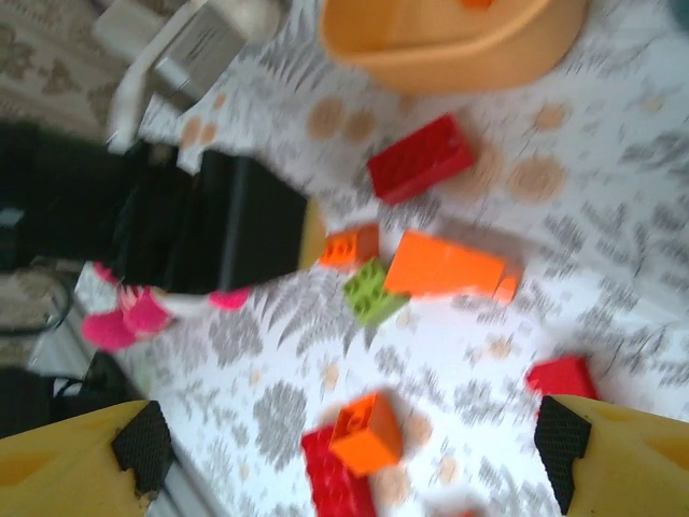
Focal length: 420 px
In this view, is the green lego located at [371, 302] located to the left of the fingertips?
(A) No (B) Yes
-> (A) No
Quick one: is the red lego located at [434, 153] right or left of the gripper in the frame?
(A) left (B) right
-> (B) right
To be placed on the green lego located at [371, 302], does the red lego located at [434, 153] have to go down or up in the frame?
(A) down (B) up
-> (A) down
